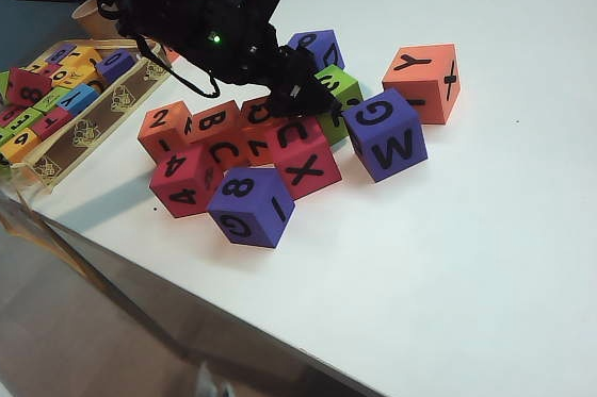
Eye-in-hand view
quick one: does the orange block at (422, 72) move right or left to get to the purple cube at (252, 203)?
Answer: left
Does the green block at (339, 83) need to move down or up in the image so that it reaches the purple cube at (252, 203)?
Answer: down
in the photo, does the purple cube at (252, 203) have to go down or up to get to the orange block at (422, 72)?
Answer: up
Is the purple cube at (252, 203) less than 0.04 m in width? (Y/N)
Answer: N
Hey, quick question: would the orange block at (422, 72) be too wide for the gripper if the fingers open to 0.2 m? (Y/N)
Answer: N
